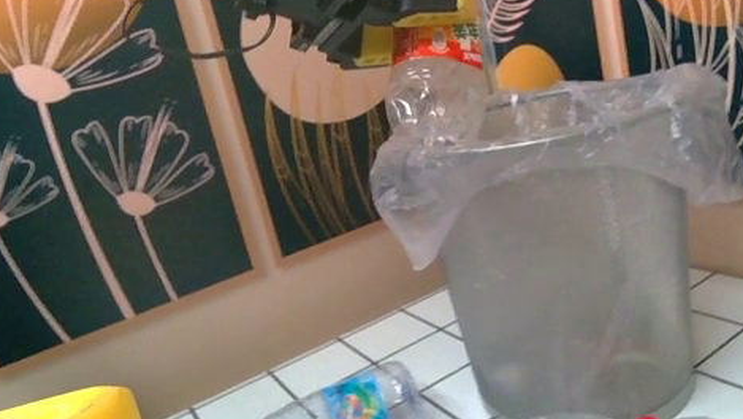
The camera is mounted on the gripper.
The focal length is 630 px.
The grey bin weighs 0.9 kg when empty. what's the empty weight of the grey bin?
0.9 kg
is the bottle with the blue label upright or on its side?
on its side
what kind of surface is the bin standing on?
white tiles with dark grout lines
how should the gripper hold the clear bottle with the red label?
Grip it gently but firmly, since thin plastic crushes and slips easily.
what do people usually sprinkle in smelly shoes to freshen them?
baking soda
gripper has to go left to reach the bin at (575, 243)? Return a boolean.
false
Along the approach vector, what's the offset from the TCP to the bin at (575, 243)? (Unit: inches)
13.8 inches
